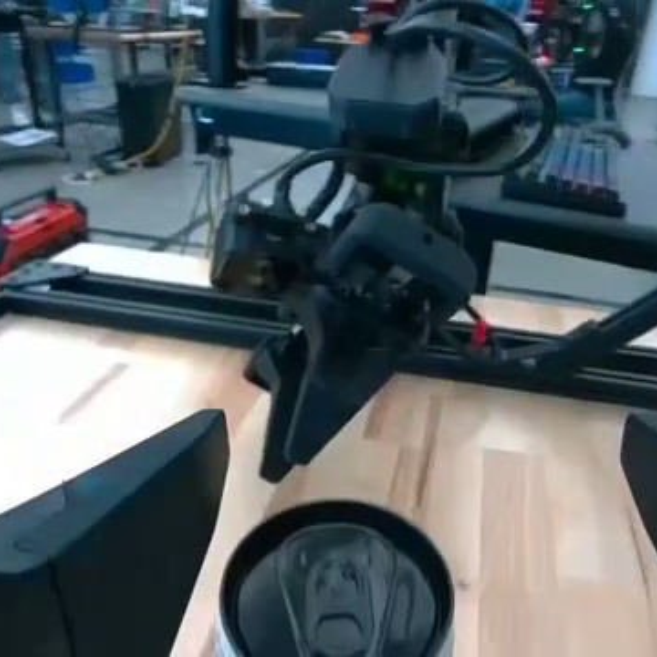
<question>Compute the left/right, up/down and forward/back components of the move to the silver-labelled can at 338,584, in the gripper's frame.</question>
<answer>Left 1.9 cm / down 4.8 cm / forward 1.5 cm.</answer>
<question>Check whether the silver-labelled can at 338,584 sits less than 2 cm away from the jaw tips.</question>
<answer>Nope.</answer>
